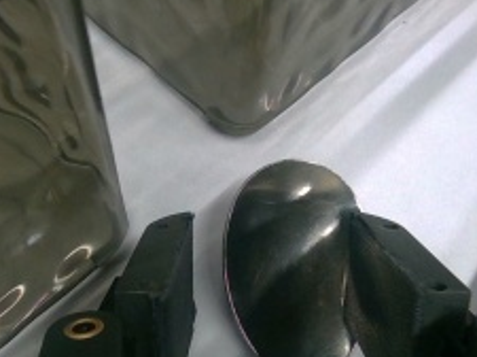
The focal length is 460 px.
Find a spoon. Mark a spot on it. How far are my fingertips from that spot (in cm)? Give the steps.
Where the fingertips would meet: pixel (270, 247), depth ≈ 11.2 cm
Spoon: pixel (287, 228), depth ≈ 9.1 cm
Ahead = object depth − fingertip depth = 9.1 − 11.2 = -2.1 cm
Right of the fingertips ≈ 0.1 cm
Down from the fingertips ≈ -0.5 cm
Total distance = √(ahead² + right² + down²) = √((-2.1)² + 0.1² + (-0.5)²) = 2.2 cm
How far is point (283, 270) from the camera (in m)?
0.090
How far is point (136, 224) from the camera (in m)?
0.117
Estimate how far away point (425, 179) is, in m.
0.130
